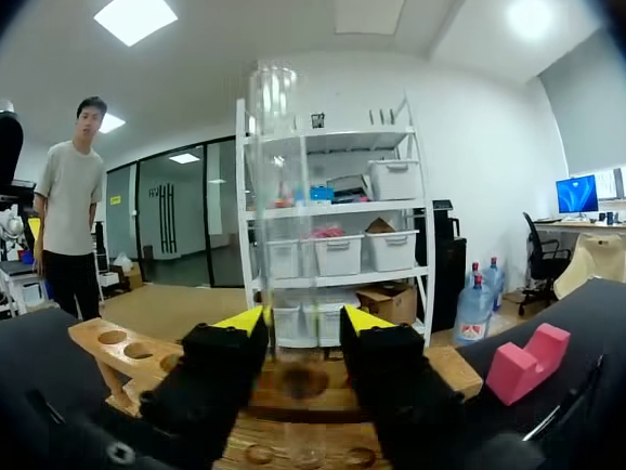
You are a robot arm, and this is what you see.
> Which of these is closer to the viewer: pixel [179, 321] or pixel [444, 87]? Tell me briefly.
Closer: pixel [444, 87]
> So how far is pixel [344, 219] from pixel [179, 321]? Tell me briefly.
My estimate is 1.93 metres.
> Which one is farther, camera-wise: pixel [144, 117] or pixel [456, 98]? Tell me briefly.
Pixel [144, 117] is the more distant one.
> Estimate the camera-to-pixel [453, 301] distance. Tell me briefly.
Roughly 1.43 metres.
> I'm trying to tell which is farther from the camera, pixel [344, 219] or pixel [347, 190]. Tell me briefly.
Pixel [344, 219] is the farther one.
